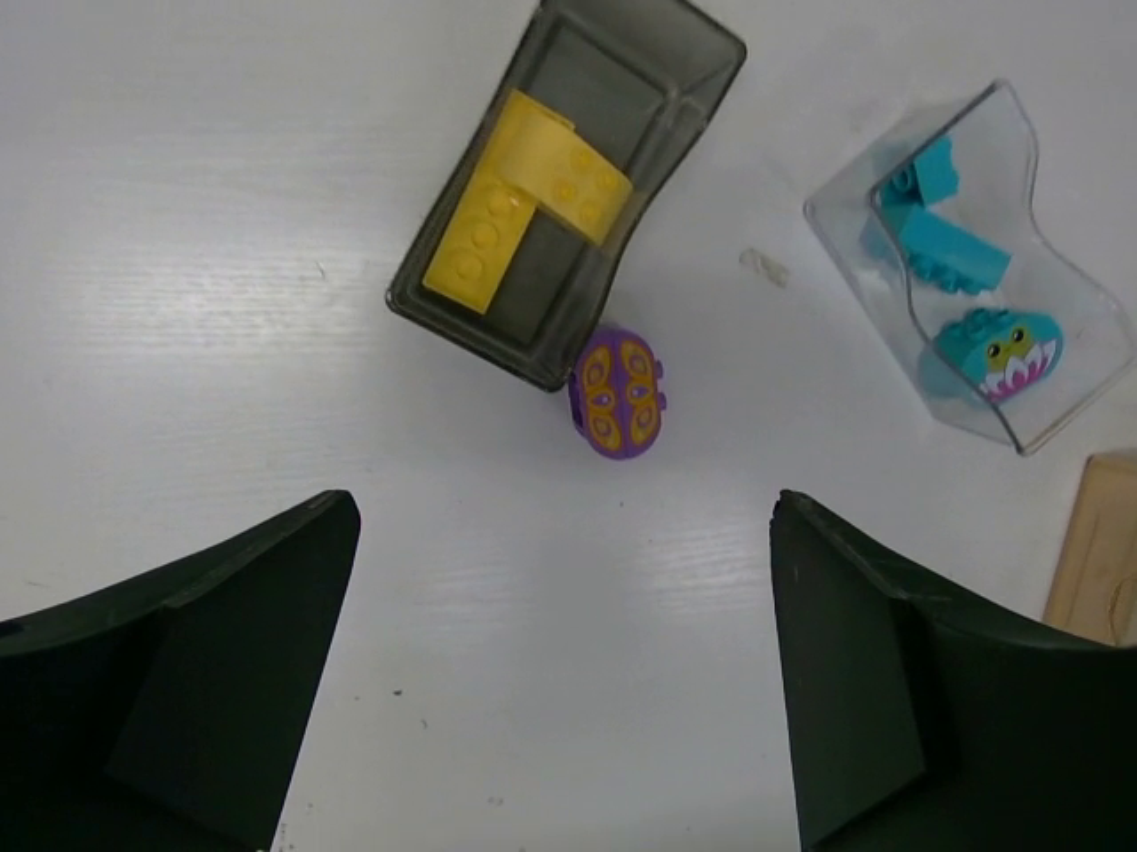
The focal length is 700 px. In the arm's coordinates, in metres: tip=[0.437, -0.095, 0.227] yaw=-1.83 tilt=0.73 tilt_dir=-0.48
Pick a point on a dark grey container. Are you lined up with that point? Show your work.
Dark grey container: at (691, 71)
Where the gripper would land if it went straight down: (477, 395)
Error right in the picture ~ 0.094 m
Error up in the picture ~ 0.148 m
Picture right, in the arm's axes = (cos(yaw), sin(yaw)) = (cos(-1.83), sin(-1.83)) = (-0.256, -0.967)
Picture up, in the arm's axes = (-sin(yaw), cos(yaw)) = (0.967, -0.256)
Move = error right * picture right + error up * picture up = 0.094 * (-0.256, -0.967) + 0.148 * (0.967, -0.256) = (0.119, -0.129) m
New position = tip + move = (0.437, -0.095) + (0.119, -0.129) = (0.556, -0.224) m
Length of the move = sqrt(0.119**2 + (-0.129)**2) = 0.176 m
Lined up (within 0.02 m)? 0.176 >= 0.02, so no
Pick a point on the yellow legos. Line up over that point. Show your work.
Yellow legos: at (526, 197)
Where the gripper would land if it went straight down: (477, 395)
Error right in the picture ~ 0.021 m
Error up in the picture ~ 0.092 m
Picture right, in the arm's axes = (cos(yaw), sin(yaw)) = (cos(-1.83), sin(-1.83)) = (-0.256, -0.967)
Picture up, in the arm's axes = (-sin(yaw), cos(yaw)) = (0.967, -0.256)
Move = error right * picture right + error up * picture up = 0.021 * (-0.256, -0.967) + 0.092 * (0.967, -0.256) = (0.084, -0.044) m
New position = tip + move = (0.437, -0.095) + (0.084, -0.044) = (0.521, -0.139) m
Length of the move = sqrt(0.084**2 + (-0.044)**2) = 0.095 m
Already lined up (within 0.02 m)? 0.095 >= 0.02, so no
